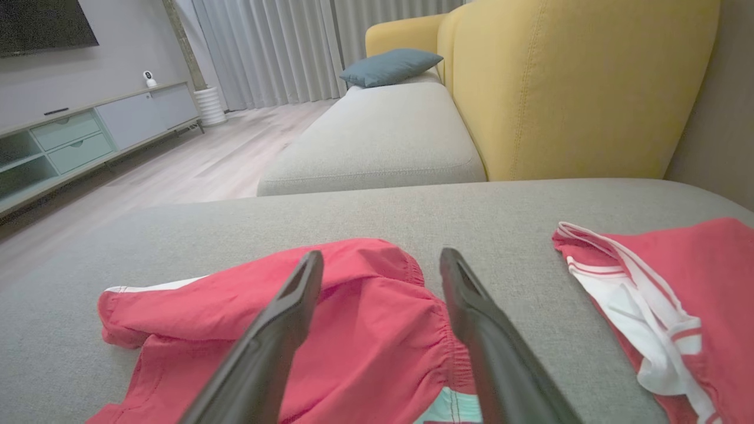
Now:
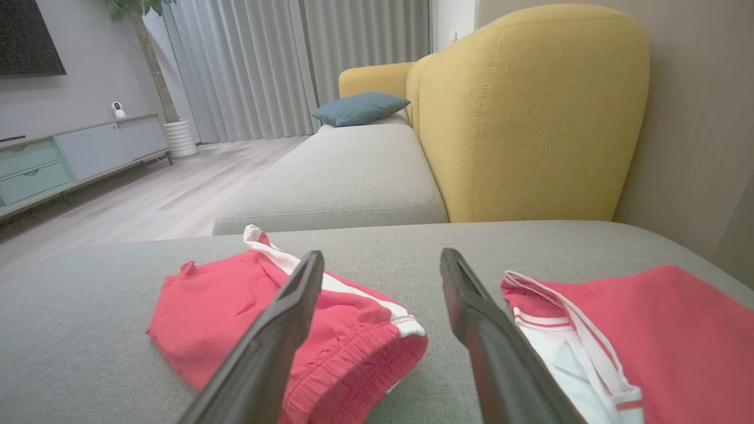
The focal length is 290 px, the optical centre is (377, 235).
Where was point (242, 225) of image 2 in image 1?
[284, 188]
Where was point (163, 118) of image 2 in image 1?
[192, 86]
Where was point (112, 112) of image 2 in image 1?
[144, 82]
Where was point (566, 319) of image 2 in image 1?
[621, 267]
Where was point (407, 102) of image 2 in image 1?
[440, 58]
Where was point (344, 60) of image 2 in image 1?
[370, 16]
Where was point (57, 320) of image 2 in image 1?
[138, 269]
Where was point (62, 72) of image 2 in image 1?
[95, 42]
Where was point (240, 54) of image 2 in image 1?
[263, 14]
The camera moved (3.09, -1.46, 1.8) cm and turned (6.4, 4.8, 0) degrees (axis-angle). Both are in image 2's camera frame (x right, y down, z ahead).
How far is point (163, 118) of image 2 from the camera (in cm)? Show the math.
In image 1: (192, 86)
Lens distortion: small
Without the rotation = (192, 86) rotated by (-6.4, -4.8, 0) degrees = (167, 118)
Shift in x = 167 - 163 = 4 px, too small to triangulate
Depth ~ 306.4 cm
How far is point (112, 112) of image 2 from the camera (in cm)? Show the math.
In image 1: (144, 82)
Lens distortion: too large to triangulate
Depth ~ 257.6 cm
